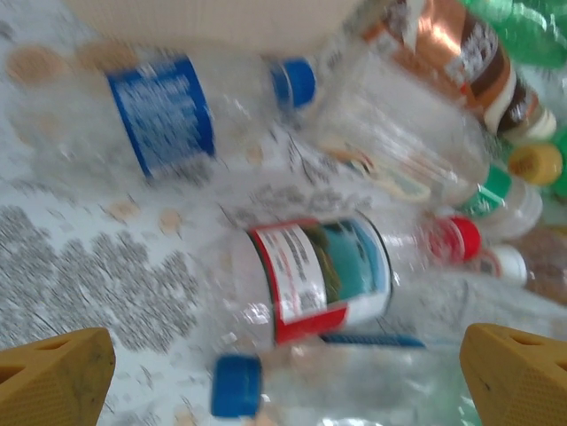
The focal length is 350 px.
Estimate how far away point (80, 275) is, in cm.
19.8
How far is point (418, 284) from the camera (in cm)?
24.7
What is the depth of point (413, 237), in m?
0.25
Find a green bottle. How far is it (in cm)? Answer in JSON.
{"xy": [530, 27], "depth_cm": 24.6}
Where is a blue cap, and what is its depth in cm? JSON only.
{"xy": [236, 376], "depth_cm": 17.7}
